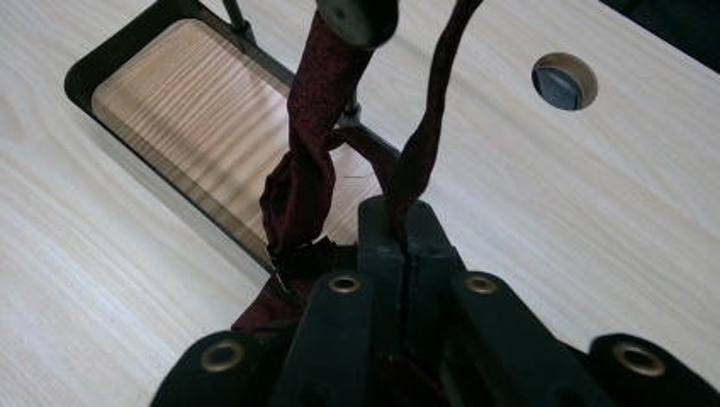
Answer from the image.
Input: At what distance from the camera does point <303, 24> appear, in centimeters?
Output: 27.4
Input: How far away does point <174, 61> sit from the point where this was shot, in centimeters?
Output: 24.8
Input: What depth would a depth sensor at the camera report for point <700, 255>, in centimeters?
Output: 23.8
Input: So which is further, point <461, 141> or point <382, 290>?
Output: point <461, 141>
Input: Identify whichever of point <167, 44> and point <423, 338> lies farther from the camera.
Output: point <167, 44>
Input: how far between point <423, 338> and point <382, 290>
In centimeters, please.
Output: 1.4
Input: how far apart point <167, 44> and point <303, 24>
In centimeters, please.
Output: 9.6
